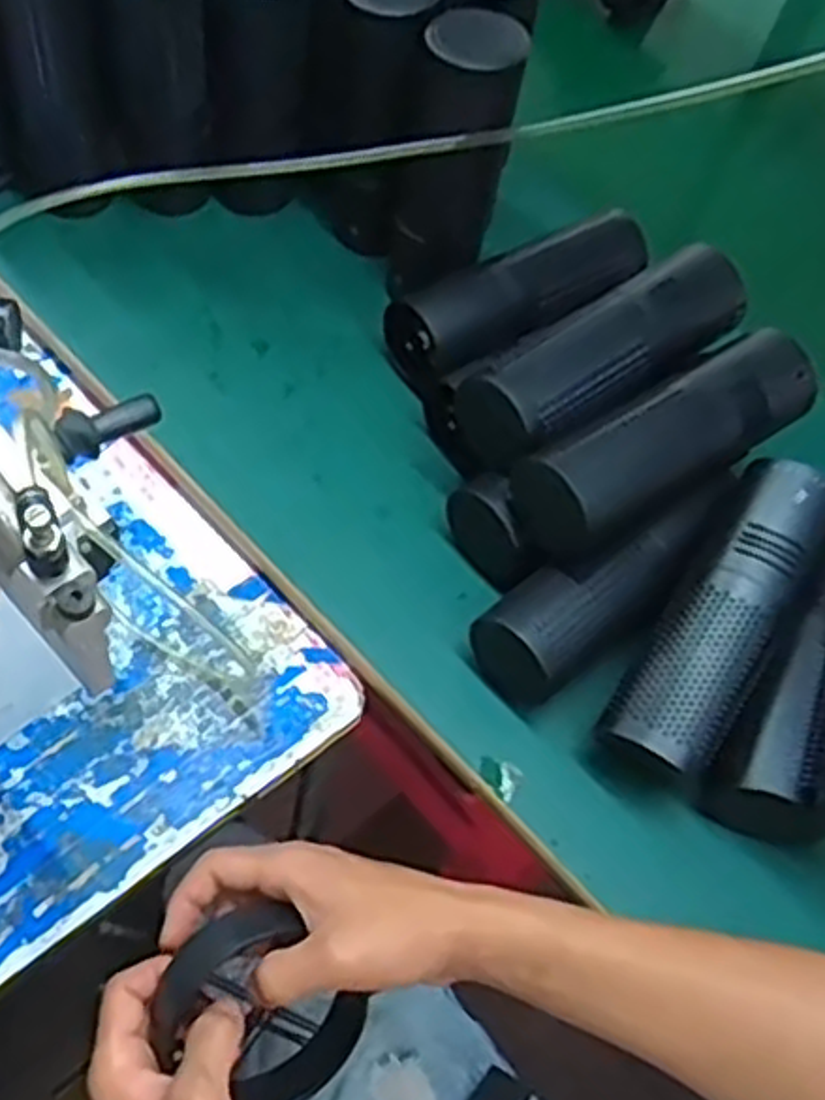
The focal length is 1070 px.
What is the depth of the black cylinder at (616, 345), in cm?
56.2
